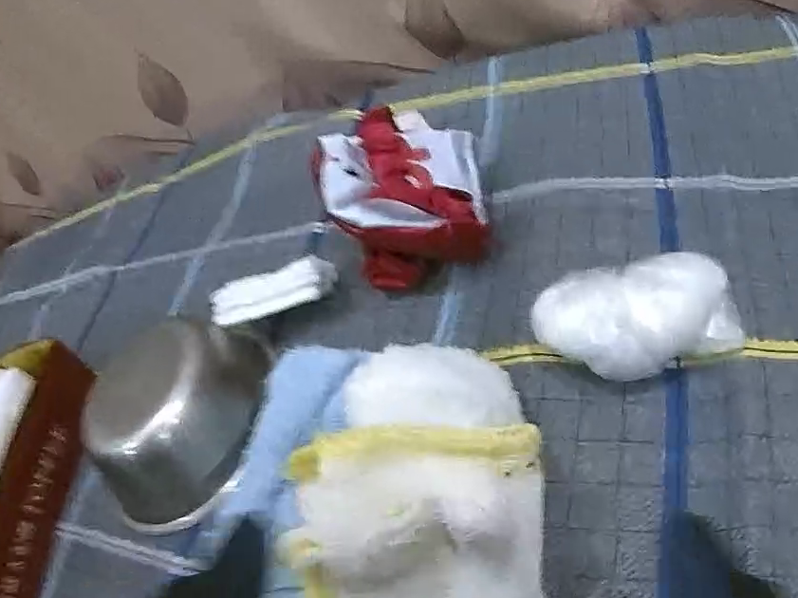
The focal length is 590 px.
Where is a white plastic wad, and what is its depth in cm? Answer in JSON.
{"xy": [634, 312], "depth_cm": 19.5}
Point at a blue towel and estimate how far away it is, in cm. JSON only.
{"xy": [302, 402], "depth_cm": 21.7}
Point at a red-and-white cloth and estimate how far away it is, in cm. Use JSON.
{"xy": [406, 194], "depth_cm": 27.6}
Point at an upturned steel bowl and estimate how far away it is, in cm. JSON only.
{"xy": [174, 417], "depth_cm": 23.7}
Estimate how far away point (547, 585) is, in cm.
18.0
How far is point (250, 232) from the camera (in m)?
0.377
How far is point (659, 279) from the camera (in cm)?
19.7
